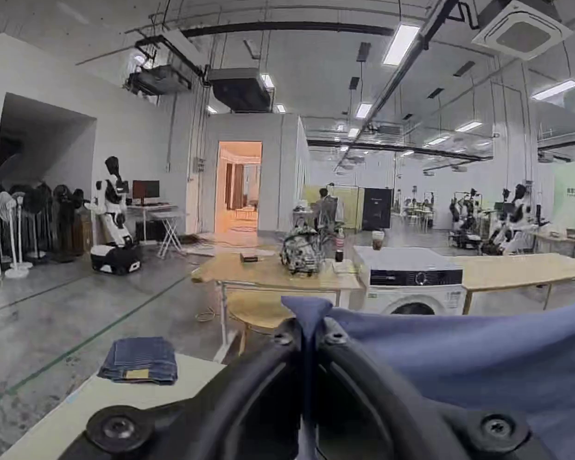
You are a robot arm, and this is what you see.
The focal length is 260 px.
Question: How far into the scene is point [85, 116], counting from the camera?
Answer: approximately 342.9cm

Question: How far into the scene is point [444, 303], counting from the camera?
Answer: approximately 132.4cm

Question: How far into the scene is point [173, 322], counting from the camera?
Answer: approximately 218.9cm

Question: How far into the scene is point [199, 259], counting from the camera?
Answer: approximately 432.0cm

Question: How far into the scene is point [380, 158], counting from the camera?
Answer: approximately 760.1cm

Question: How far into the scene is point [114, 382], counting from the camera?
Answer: approximately 67.4cm

